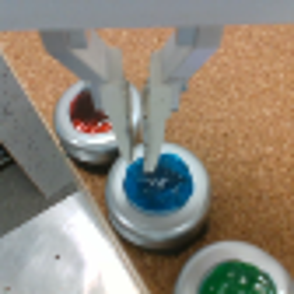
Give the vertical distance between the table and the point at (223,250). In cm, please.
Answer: 3.4 centimetres
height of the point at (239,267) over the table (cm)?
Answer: 4.2 centimetres
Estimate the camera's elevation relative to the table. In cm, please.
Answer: 25.1 centimetres
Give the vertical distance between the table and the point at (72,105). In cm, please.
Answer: 4.0 centimetres
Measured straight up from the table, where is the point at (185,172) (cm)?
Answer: 4.4 centimetres
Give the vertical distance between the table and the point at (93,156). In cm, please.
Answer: 2.6 centimetres
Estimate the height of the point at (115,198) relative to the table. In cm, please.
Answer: 4.0 centimetres
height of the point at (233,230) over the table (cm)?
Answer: 0.0 centimetres
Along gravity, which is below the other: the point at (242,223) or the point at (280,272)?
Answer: The point at (242,223)
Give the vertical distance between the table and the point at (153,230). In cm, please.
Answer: 3.8 centimetres
